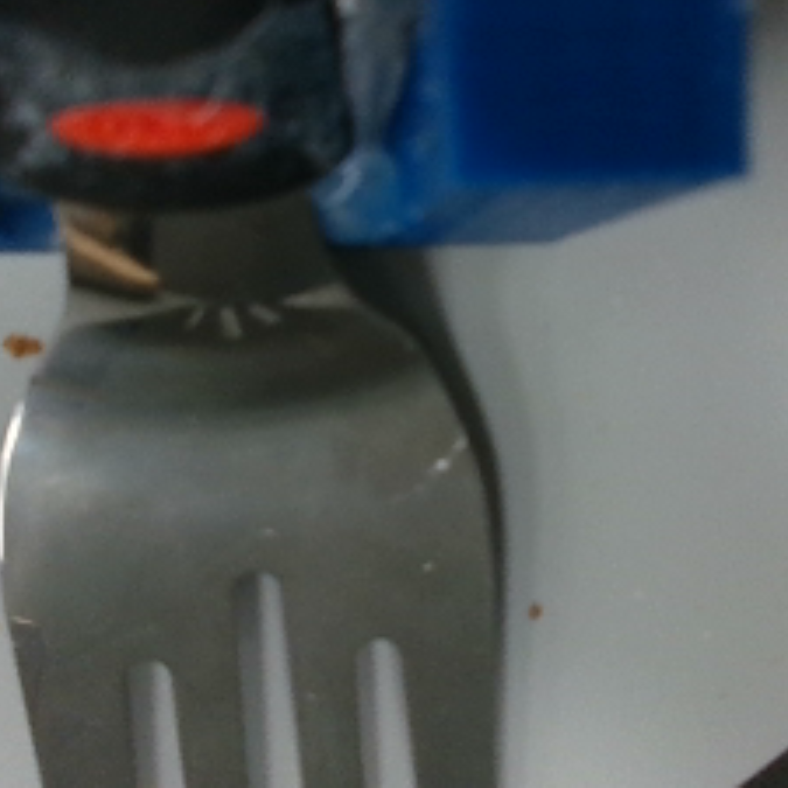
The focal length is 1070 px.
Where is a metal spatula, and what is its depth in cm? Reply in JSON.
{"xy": [211, 443], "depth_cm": 8.2}
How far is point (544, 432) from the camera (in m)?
0.10
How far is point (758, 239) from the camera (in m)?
0.09
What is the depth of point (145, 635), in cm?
8.8
